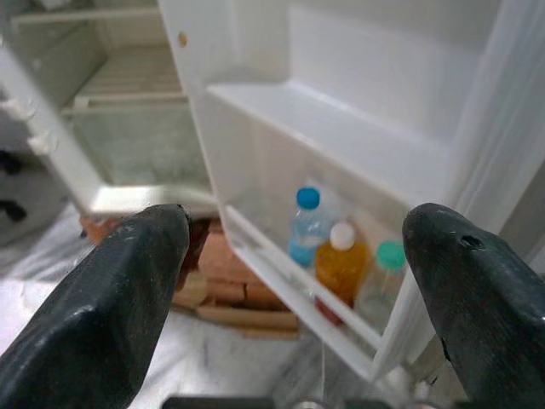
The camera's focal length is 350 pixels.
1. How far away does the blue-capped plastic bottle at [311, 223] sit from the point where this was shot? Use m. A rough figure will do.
0.47 meters
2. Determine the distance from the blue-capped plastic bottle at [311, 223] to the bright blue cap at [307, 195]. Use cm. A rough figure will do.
4 centimeters
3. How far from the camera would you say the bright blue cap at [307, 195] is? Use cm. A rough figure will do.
44 centimeters
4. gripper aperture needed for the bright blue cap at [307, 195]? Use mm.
30 millimeters
